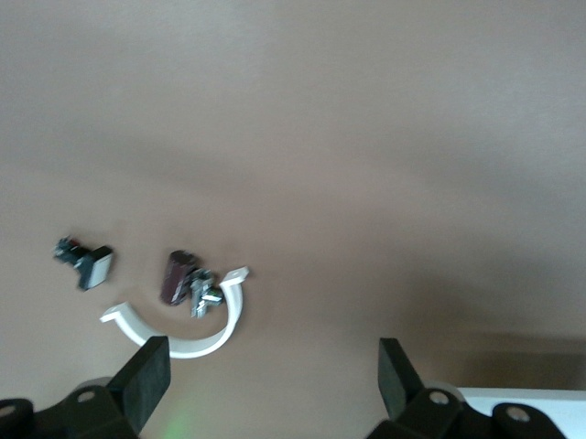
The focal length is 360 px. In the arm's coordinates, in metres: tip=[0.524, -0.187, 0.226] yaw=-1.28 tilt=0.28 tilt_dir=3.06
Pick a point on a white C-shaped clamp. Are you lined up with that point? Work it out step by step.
White C-shaped clamp: pixel (200, 348)
Going straight down, the gripper lands at: (308, 207)
Offset right in the picture ≈ -0.137 m
Offset up in the picture ≈ -0.186 m
Picture right, in the arm's axes = (cos(yaw), sin(yaw)) = (cos(-1.28), sin(-1.28)) = (0.287, -0.958)
Picture up, in the arm's axes = (-sin(yaw), cos(yaw)) = (0.958, 0.287)
Move = offset right × picture right + offset up × picture up = -0.137 × (0.287, -0.958) + (-0.186) × (0.958, 0.287) = (-0.218, 0.078) m
Goal = tip + move = (0.524, -0.187) + (-0.218, 0.078) = (0.306, -0.109) m
Length of the move = √((-0.218)² + 0.078²) = 0.232 m
Lined up (within 0.02 m)? 0.232 ≥ 0.02, so no
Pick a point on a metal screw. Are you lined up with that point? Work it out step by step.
Metal screw: pixel (203, 294)
Going straight down, the gripper lands at: (308, 207)
Offset right in the picture ≈ -0.122 m
Offset up in the picture ≈ -0.102 m
Picture right, in the arm's axes = (cos(yaw), sin(yaw)) = (cos(-1.28), sin(-1.28)) = (0.287, -0.958)
Picture up, in the arm's axes = (-sin(yaw), cos(yaw)) = (0.958, 0.287)
Move = offset right × picture right + offset up × picture up = -0.122 × (0.287, -0.958) + (-0.102) × (0.958, 0.287) = (-0.133, 0.088) m
Goal = tip + move = (0.524, -0.187) + (-0.133, 0.088) = (0.391, -0.099) m
Length of the move = √((-0.133)² + 0.088²) = 0.159 m
Lined up (within 0.02 m)? 0.159 ≥ 0.02, so no
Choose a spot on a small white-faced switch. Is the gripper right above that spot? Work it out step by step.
Small white-faced switch: pixel (91, 265)
Going straight down, the gripper lands at: (308, 207)
Offset right in the picture ≈ -0.249 m
Offset up in the picture ≈ -0.064 m
Picture right, in the arm's axes = (cos(yaw), sin(yaw)) = (cos(-1.28), sin(-1.28)) = (0.287, -0.958)
Picture up, in the arm's axes = (-sin(yaw), cos(yaw)) = (0.958, 0.287)
Move = offset right × picture right + offset up × picture up = -0.249 × (0.287, -0.958) + (-0.064) × (0.958, 0.287) = (-0.133, 0.220) m
Goal = tip + move = (0.524, -0.187) + (-0.133, 0.220) = (0.391, 0.033) m
Length of the move = √((-0.133)² + 0.220²) = 0.257 m
Lined up (within 0.02 m)? 0.257 ≥ 0.02, so no
